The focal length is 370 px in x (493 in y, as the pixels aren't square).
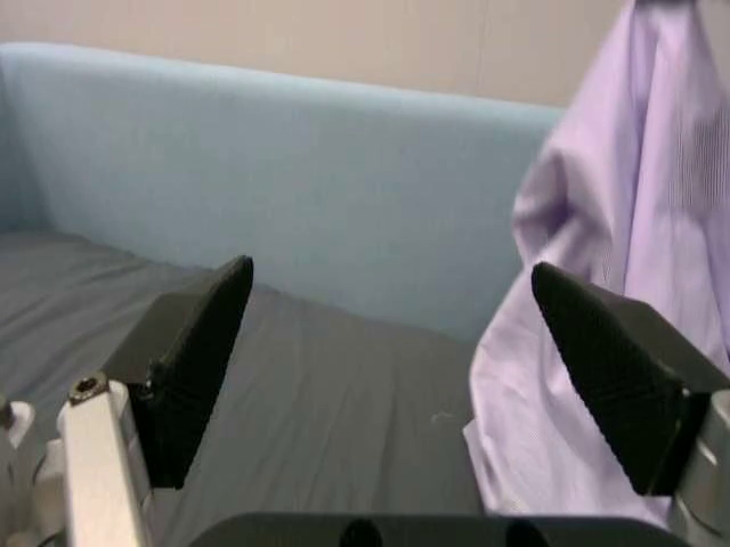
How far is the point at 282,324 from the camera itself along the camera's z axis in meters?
0.720

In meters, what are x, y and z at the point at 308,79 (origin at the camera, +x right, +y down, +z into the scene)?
(-0.121, -0.333, 0.845)

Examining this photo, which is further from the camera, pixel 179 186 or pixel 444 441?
pixel 179 186

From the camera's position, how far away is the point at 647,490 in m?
0.084

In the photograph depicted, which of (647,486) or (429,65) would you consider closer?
(647,486)

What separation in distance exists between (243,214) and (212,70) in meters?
0.261

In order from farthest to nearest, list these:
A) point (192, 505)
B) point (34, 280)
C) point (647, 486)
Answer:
1. point (34, 280)
2. point (192, 505)
3. point (647, 486)

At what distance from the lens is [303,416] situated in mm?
525

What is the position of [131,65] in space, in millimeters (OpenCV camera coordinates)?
(-560, -383, 906)

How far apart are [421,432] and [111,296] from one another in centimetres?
59.2

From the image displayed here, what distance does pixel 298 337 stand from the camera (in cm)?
68.5

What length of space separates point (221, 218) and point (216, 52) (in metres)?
0.324

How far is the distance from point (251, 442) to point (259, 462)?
30 mm

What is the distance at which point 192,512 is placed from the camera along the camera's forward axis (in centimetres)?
40.2

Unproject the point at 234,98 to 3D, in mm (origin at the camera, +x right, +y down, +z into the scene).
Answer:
(-288, -299, 842)

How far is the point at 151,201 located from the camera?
0.953 meters

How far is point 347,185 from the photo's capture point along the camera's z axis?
2.694 ft

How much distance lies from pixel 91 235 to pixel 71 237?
4.9 cm

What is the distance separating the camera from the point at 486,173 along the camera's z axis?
75.0 cm

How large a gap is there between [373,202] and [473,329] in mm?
304

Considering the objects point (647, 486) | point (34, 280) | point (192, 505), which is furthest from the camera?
point (34, 280)

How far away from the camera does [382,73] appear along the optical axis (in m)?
0.871
